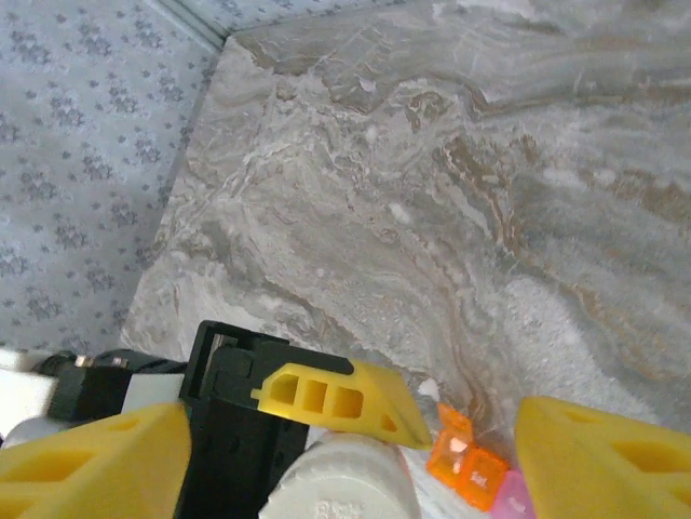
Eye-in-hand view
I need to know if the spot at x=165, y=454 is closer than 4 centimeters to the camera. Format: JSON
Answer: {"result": false}
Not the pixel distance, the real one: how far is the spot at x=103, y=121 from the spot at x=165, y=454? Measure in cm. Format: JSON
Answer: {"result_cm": 71.9}
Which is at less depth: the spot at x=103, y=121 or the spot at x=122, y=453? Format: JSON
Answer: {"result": "spot at x=122, y=453"}
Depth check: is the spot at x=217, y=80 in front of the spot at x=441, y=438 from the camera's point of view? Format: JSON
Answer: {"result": false}
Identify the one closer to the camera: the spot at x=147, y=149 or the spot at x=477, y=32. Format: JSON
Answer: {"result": "spot at x=477, y=32"}
